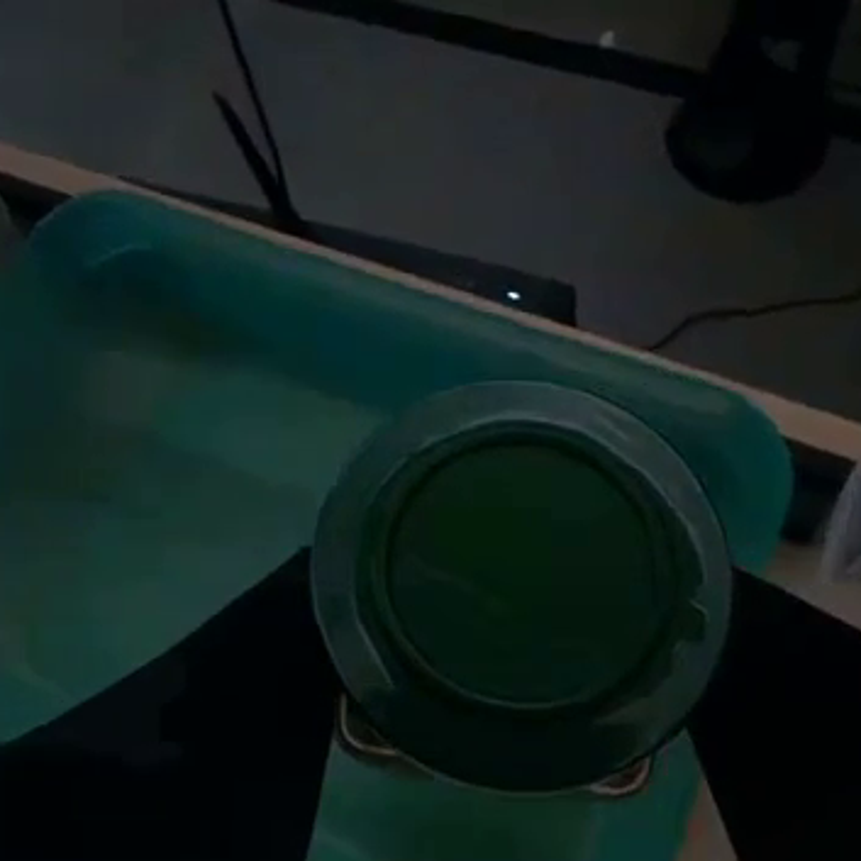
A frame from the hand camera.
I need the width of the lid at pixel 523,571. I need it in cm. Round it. 4 cm.
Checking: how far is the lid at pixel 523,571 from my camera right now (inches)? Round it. 3 in.
